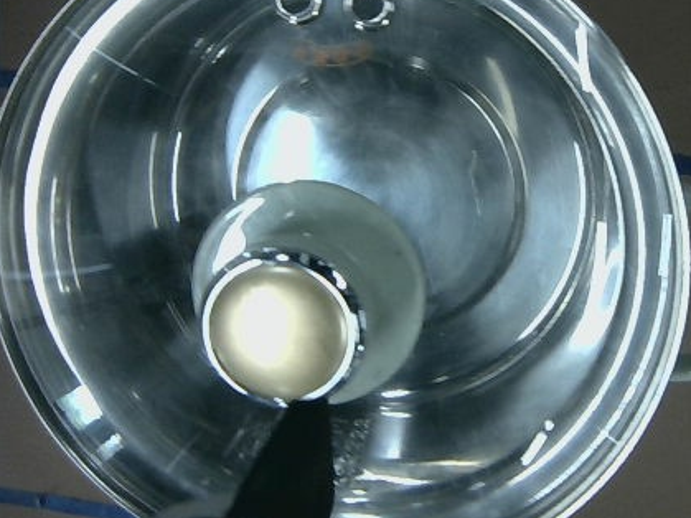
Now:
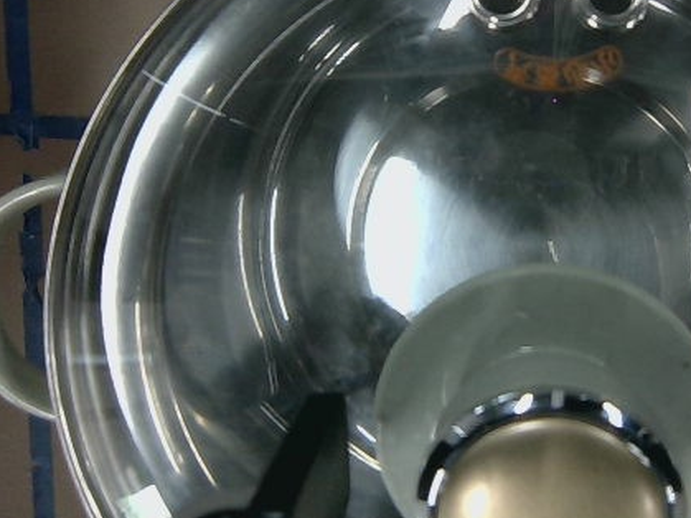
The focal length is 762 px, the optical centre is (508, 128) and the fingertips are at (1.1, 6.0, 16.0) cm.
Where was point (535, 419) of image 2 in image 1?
[287, 267]
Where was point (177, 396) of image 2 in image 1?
[77, 264]
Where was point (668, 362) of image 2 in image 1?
[387, 249]
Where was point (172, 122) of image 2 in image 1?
[86, 68]
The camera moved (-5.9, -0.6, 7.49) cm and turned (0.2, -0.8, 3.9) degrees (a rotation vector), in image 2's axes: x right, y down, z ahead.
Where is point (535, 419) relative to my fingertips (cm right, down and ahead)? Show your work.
Match in image 1: (287, 267)
Lens distortion: small
Without the rotation = (287, 267) rotated by (-0.2, 0.8, -3.9) degrees = (308, 284)
Parallax in x = 308 - 535 = -227 px
Pixels from centre = 308 - 508 = -200 px
Depth = (focal length × move right - pixels from centre × move ahead) / parallax = (762 × (-5.9) - (-200) × 7.49) / (-227) = (-4495.8 - (-1498)) / (-227) = -2997.8 / (-227) = 13.2 cm
Right of the camera = (x - centre x) × depth / focal length = (535 - 508) × 13.2 / 762 = 0.5 cm
Down from the camera = (y - centre y) × depth / focal length = (419 - 128) × 13.2 / 762 = 5.0 cm
Offset = (right, down, depth) - fingertips = (0.5, 5.0, 13.2) - (1.1, 6.0, 16.0) = (-0.6, -1.0, -2.8) cm
Between the fingers? maybe
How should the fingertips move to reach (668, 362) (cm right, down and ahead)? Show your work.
Match in image 1: (387, 249)
Lens distortion: small
Without the rotation = (387, 249) rotated by (-0.2, 0.8, -3.9) degrees = (406, 259)
Parallax in x = 406 - 668 = -262 px
Pixels from centre = 406 - 508 = -102 px
Depth = (focal length × move right - pixels from centre × move ahead) / parallax = (762 × (-5.9) - (-102) × 7.49) / (-262) = (-4495.8 - (-763.98)) / (-262) = -3731.82 / (-262) = 14.2 cm
Right of the camera = (x - centre x) × depth / focal length = (668 - 508) × 14.2 / 762 = 3.0 cm
Down from the camera = (y - centre y) × depth / focal length = (362 - 128) × 14.2 / 762 = 4.4 cm
Offset = (right, down, depth) - fingertips = (3.0, 4.4, 14.2) - (1.1, 6.0, 16.0) = (1.9, -1.6, -1.8) cm
Between the fingers? maybe
